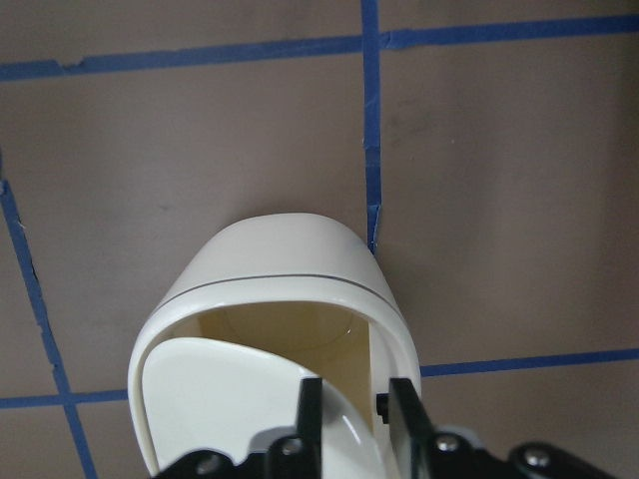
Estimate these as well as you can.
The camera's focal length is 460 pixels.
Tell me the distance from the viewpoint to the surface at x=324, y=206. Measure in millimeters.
310
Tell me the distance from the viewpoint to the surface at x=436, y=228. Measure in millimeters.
318
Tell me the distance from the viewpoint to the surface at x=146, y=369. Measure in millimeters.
190
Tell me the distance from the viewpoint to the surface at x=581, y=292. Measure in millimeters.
339
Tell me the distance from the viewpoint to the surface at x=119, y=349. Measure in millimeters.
343
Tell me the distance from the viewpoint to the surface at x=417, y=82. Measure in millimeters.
285
